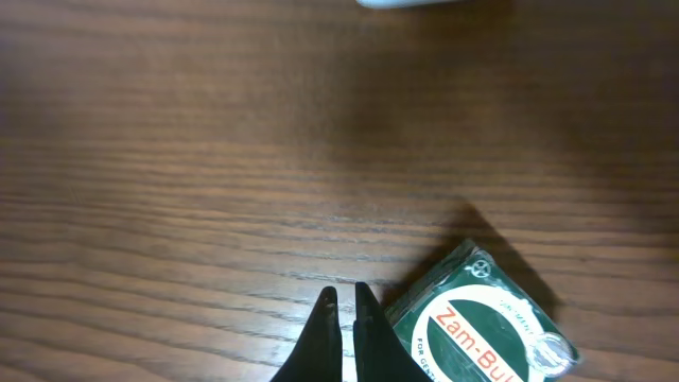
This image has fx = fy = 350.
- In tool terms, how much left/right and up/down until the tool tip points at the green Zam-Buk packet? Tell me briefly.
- Roughly 2.3 inches right and 1.6 inches down.
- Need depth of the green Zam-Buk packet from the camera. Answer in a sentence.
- It's roughly 5.6 inches from the lens.
